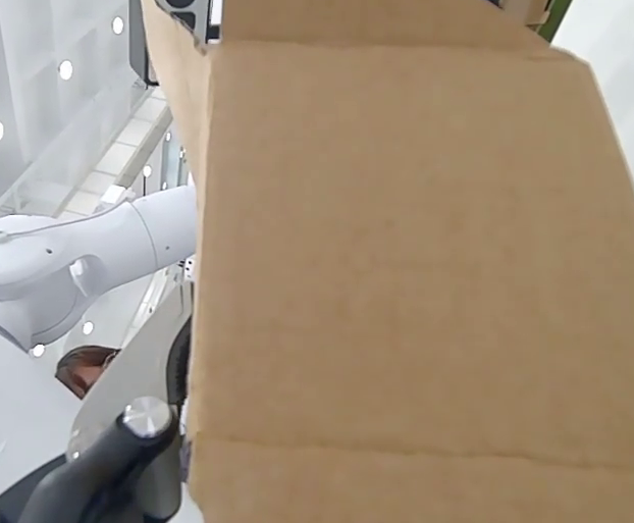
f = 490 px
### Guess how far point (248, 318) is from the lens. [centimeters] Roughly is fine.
About 7 cm

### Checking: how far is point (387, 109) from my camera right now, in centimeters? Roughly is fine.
About 10 cm

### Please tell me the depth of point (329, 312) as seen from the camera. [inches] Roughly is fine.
About 3 in

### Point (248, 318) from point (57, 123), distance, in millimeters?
About 6541 mm

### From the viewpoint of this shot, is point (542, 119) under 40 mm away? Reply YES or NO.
NO

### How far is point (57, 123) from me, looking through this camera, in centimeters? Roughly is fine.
About 551 cm

